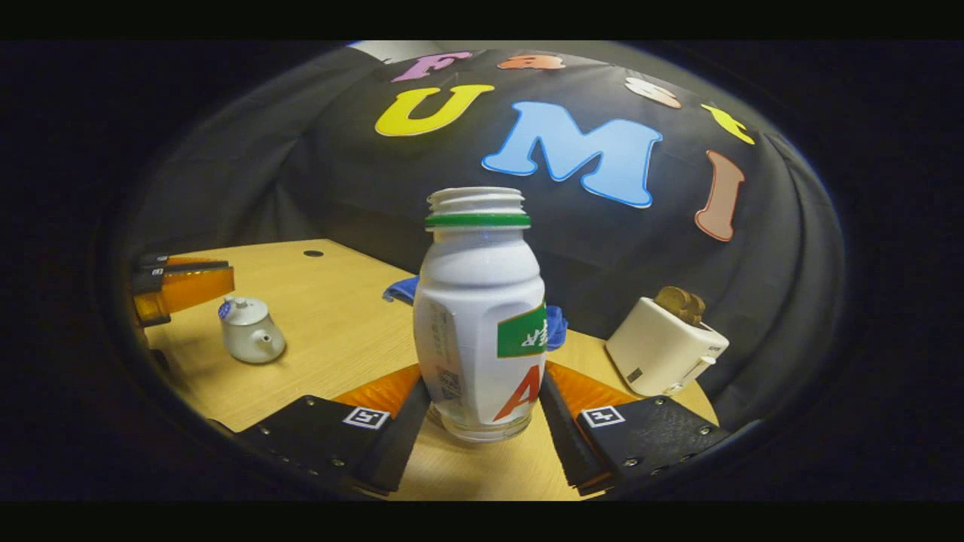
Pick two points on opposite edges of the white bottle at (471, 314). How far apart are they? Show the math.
Real size ≈ 5.1 cm
Opposite edges: (414, 316), (545, 312)
Size in the image = √((545 − 414)² + (316 − 312)²) = 131 px
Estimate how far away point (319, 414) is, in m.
0.067
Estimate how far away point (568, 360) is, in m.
0.368
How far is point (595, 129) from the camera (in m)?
0.356
